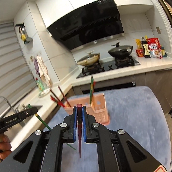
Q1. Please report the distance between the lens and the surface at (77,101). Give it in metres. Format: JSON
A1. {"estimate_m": 0.390}

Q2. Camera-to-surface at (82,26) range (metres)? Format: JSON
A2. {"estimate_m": 0.791}

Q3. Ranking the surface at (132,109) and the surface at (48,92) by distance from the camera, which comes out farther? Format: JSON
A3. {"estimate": "surface at (48,92)"}

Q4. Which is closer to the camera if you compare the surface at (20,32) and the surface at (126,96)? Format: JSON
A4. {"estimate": "surface at (126,96)"}

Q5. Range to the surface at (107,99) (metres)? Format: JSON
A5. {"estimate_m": 0.529}

